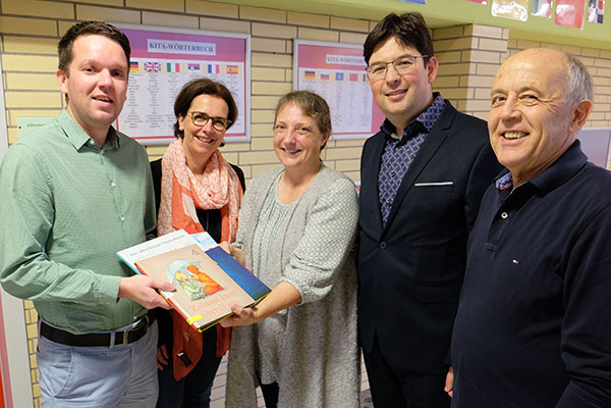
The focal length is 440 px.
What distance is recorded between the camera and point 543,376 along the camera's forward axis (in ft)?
3.85

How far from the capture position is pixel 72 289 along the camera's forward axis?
1.46 meters

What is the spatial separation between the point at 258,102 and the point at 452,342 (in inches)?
82.8

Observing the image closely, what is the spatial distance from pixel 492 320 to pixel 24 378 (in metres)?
2.48

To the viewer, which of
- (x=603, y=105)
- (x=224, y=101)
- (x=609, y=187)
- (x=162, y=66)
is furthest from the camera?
(x=603, y=105)

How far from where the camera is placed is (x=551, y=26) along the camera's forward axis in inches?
147

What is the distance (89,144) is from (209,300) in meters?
0.72

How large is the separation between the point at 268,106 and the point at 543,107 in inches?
83.6

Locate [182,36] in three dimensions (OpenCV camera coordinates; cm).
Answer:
(-73, -100, 264)

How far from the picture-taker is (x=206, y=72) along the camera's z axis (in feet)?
9.09

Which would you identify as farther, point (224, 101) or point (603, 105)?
point (603, 105)

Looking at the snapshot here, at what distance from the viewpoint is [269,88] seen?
3039mm

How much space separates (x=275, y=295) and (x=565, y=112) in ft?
3.75

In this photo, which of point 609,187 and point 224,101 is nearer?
point 609,187

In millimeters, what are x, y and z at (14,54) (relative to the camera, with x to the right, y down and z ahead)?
(-1445, -741, 2195)

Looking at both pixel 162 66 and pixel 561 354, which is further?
pixel 162 66

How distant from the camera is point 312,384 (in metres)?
1.92

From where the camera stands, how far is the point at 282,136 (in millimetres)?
1880

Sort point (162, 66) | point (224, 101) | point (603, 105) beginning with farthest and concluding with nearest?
point (603, 105) → point (162, 66) → point (224, 101)

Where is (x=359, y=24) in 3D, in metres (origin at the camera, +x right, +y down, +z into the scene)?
(0.41, -1.36, 3.35)

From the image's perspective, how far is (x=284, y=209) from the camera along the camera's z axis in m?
1.90

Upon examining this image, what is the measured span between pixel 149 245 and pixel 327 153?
1.95m

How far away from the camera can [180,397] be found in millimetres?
2076
